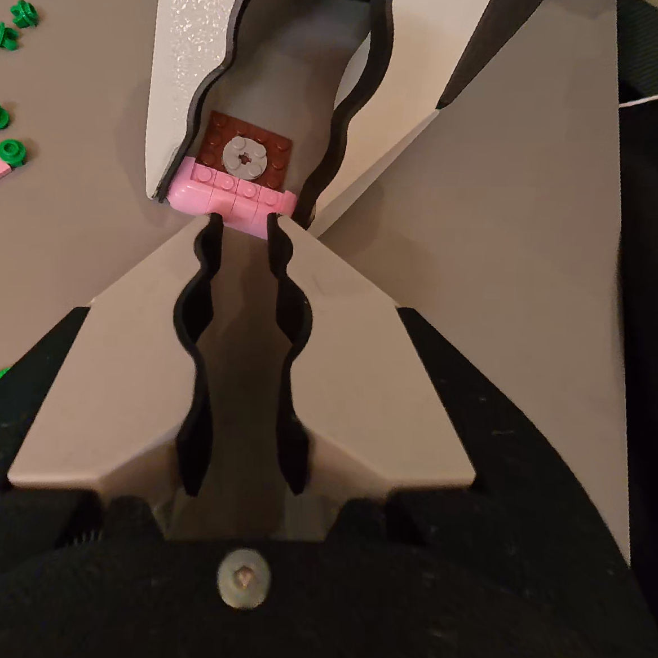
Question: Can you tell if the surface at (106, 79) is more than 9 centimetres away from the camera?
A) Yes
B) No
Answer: A

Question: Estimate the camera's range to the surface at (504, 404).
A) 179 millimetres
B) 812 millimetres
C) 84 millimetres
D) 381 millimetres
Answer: C

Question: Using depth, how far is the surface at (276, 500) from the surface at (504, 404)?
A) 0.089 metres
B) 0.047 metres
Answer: A

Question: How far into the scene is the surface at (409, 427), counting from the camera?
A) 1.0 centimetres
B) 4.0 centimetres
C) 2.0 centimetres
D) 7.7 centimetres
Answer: D

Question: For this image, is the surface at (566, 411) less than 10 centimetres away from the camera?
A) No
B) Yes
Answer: A

